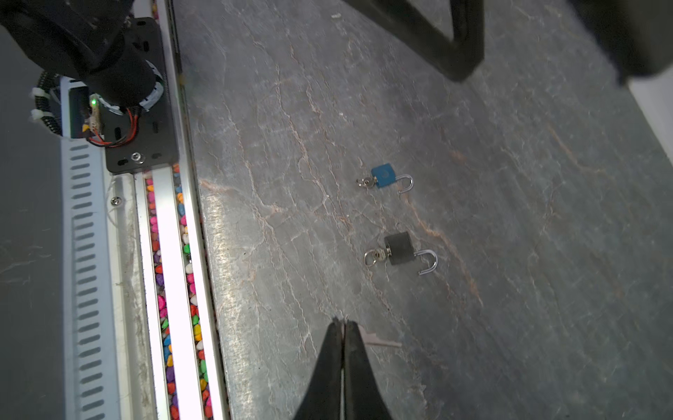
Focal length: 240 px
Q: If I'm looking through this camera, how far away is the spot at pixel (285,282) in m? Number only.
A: 0.267
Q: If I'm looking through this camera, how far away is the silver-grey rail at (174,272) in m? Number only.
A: 0.258
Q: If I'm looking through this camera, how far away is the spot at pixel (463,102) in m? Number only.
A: 0.358
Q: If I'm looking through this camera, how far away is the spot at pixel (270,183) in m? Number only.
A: 0.292
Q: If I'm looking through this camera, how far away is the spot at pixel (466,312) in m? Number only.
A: 0.285
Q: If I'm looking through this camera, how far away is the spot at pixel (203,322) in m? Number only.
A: 0.250
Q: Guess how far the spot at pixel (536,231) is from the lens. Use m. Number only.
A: 0.322
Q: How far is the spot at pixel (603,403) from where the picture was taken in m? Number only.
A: 0.280
